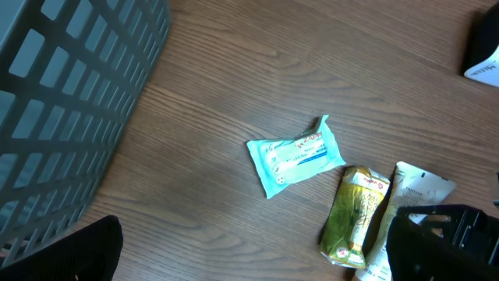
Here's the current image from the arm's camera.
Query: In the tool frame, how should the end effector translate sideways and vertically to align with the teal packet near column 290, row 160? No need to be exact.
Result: 5 cm right and 11 cm down
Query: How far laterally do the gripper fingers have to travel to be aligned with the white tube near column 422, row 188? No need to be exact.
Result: 25 cm right
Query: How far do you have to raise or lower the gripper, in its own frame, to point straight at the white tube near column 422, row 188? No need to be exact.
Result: 15 cm down
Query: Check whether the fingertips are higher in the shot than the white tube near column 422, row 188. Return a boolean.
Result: false
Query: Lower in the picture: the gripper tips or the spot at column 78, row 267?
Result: the spot at column 78, row 267
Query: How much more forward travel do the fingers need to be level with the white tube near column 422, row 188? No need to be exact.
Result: 23 cm
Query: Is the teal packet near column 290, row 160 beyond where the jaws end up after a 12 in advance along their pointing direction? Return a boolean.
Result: false
